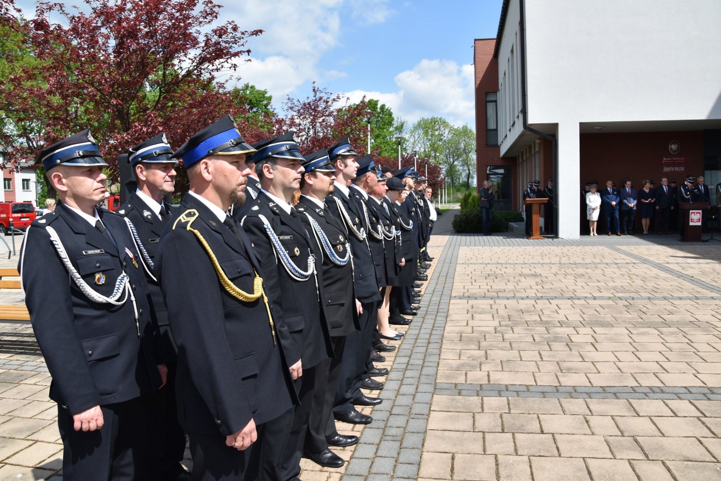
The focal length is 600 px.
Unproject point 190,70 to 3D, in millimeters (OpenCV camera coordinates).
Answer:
(-2229, -2231, 7887)

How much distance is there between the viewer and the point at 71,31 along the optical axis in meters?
7.02

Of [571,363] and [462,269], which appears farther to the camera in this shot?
[462,269]

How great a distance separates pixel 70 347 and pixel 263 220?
3.86 feet

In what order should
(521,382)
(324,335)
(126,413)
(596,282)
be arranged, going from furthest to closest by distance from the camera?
(596,282) > (521,382) > (324,335) > (126,413)

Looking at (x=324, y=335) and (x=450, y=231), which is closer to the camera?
(x=324, y=335)

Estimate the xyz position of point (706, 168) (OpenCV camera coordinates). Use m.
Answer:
(12.68, -2.65, 22.05)

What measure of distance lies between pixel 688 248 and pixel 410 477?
14831 millimetres

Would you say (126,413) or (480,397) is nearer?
(126,413)

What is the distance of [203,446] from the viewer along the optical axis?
2.49 m

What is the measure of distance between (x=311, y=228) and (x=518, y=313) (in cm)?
508

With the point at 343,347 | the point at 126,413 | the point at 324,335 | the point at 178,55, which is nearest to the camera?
the point at 126,413

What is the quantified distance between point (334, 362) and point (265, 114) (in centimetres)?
1450

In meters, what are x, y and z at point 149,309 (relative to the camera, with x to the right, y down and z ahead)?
(-1.11, 0.36, 3.16)

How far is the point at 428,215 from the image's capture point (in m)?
12.2

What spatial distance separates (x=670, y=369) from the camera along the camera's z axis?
5.57m

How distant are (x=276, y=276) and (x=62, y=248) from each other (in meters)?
1.05

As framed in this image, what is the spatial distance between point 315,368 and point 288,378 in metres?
0.94

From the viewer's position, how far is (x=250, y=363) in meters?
2.54

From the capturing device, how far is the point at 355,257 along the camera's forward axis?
16.7ft

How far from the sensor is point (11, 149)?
861 centimetres

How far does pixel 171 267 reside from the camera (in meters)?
2.42

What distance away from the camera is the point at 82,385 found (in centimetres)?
258
